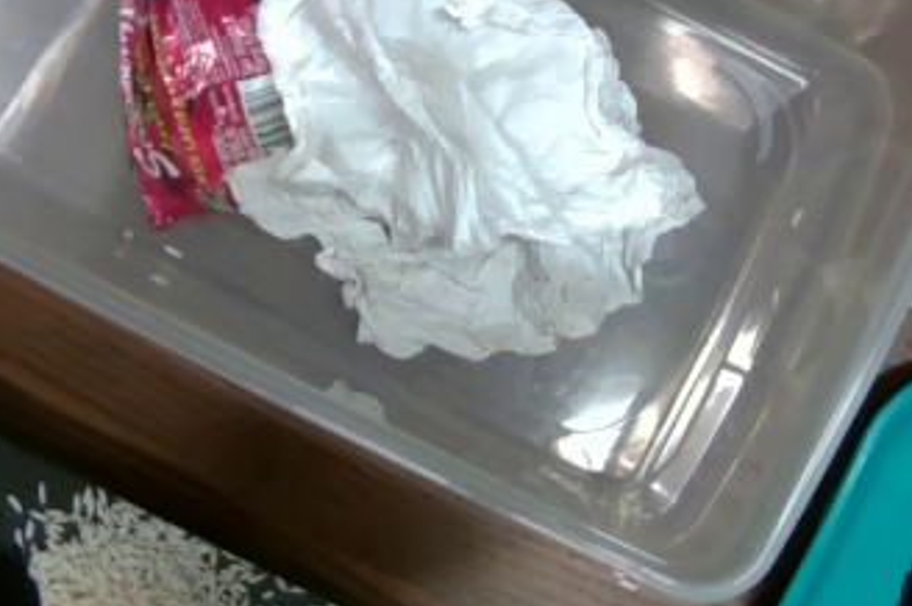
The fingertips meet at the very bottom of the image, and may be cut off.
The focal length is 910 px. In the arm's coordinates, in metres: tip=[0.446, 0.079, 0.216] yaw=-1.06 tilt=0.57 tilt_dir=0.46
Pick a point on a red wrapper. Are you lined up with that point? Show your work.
Red wrapper: pixel (204, 107)
Where the gripper would land: (443, 445)
Error right in the picture ≈ -0.080 m
Error up in the picture ≈ 0.110 m
Picture right, in the arm's axes = (cos(yaw), sin(yaw)) = (cos(-1.06), sin(-1.06)) = (0.489, -0.872)
Picture up, in the arm's axes = (-sin(yaw), cos(yaw)) = (0.872, 0.489)
Move = error right × picture right + error up × picture up = -0.080 × (0.489, -0.872) + 0.110 × (0.872, 0.489) = (0.057, 0.124) m
Target = tip + move = (0.446, 0.079) + (0.057, 0.124) = (0.503, 0.203) m
Distance to move = √(0.057² + 0.124²) = 0.136 m
Lined up (within 0.02 m)? 0.136 ≥ 0.02, so no
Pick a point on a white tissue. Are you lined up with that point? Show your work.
White tissue: pixel (482, 195)
Where the gripper would land: (443, 445)
Error right in the picture ≈ 0.011 m
Error up in the picture ≈ 0.081 m
Picture right, in the arm's axes = (cos(yaw), sin(yaw)) = (cos(-1.06), sin(-1.06)) = (0.489, -0.872)
Picture up, in the arm's axes = (-sin(yaw), cos(yaw)) = (0.872, 0.489)
Move = error right × picture right + error up × picture up = 0.011 × (0.489, -0.872) + 0.081 × (0.872, 0.489) = (0.076, 0.030) m
Target = tip + move = (0.446, 0.079) + (0.076, 0.030) = (0.522, 0.109) m
Distance to move = √(0.076² + 0.030²) = 0.082 m
Lined up (within 0.02 m)? 0.082 ≥ 0.02, so no
